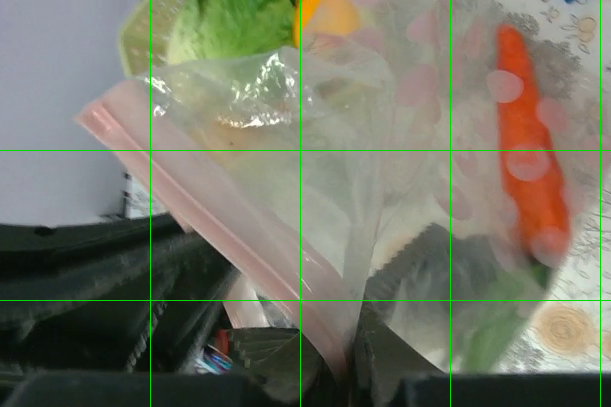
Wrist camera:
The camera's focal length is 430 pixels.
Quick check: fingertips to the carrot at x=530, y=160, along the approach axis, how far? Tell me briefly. 0.153m more.
